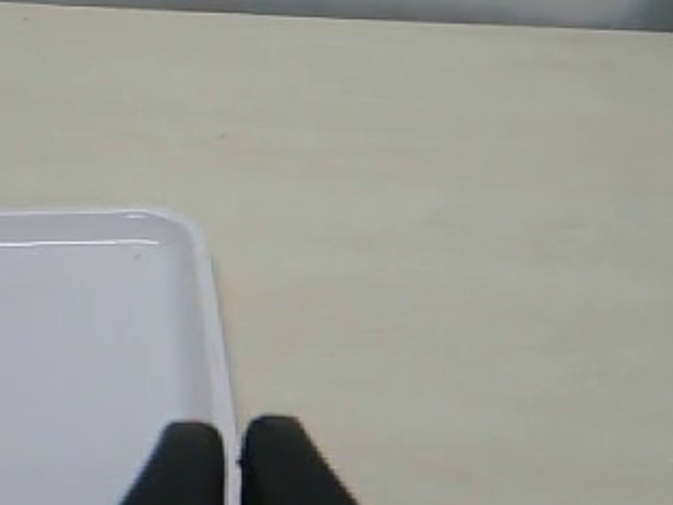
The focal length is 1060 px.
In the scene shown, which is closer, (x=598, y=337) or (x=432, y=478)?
(x=432, y=478)

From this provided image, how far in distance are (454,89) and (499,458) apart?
0.284 meters

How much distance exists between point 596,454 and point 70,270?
218mm

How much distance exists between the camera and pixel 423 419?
0.393m

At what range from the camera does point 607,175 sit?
0.550 metres

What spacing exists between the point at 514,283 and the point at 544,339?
1.41 inches

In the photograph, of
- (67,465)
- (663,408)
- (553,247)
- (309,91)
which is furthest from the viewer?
(309,91)

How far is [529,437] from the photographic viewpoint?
0.393 m

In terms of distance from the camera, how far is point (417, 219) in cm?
50.1

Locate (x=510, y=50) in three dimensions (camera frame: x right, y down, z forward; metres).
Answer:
(0.103, -0.122, 0.662)

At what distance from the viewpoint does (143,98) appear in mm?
569

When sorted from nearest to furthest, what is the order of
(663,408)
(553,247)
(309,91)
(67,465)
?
(67,465) < (663,408) < (553,247) < (309,91)

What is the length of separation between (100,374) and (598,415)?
0.184 meters

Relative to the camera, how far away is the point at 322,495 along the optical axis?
9.6cm

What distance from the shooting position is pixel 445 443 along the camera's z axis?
385mm

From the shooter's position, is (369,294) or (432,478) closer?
(432,478)

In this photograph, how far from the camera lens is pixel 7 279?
16.97 inches

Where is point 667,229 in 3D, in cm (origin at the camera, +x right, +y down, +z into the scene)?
(15.0, -1.0, 51.5)

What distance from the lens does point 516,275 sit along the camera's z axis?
473 millimetres

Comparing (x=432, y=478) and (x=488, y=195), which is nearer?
(x=432, y=478)

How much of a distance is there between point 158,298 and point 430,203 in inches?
5.81

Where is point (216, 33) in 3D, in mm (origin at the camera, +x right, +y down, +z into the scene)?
(-73, -134, 646)

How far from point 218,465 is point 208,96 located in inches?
19.31
